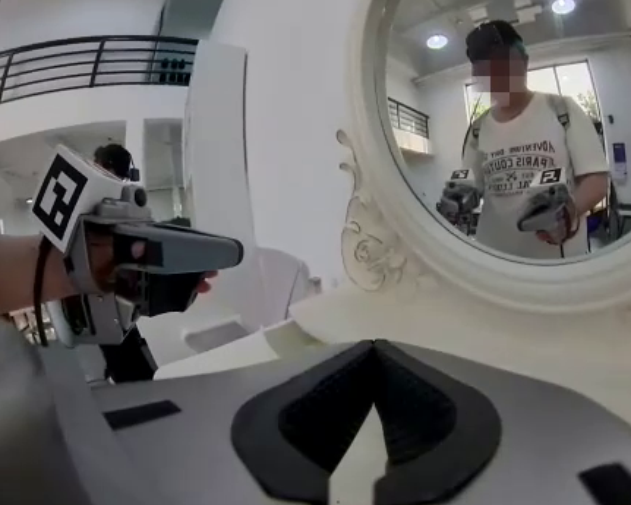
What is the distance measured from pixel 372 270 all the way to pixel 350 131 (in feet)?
0.81

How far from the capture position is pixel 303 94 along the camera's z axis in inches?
21.07

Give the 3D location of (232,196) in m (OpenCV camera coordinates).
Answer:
(-0.391, -0.248, 1.014)

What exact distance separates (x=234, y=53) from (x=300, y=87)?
0.74 meters

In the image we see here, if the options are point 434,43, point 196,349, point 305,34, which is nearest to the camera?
point 434,43

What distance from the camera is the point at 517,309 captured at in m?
0.18

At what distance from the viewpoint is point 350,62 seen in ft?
1.01

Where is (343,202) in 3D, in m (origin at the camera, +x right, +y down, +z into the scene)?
(0.060, -0.111, 0.482)

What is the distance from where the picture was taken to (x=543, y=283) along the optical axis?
155mm

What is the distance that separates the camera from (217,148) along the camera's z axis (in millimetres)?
945

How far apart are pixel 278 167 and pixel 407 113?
529 mm

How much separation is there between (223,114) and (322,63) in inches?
26.90

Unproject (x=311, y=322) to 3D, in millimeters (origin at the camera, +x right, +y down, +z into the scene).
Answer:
(-9, 114, 362)

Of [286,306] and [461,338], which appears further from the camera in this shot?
[286,306]

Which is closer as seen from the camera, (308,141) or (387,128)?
(387,128)

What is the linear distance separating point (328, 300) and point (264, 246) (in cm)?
62.1

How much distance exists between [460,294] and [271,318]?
2.257 ft

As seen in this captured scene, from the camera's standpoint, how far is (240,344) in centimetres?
48.9

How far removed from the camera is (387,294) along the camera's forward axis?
1.221 ft

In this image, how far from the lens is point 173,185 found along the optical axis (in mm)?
3858

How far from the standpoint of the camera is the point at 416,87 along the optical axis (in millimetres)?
257

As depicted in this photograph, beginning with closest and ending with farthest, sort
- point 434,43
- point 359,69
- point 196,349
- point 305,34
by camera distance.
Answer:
1. point 434,43
2. point 359,69
3. point 305,34
4. point 196,349

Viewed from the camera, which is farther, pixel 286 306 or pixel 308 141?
pixel 286 306
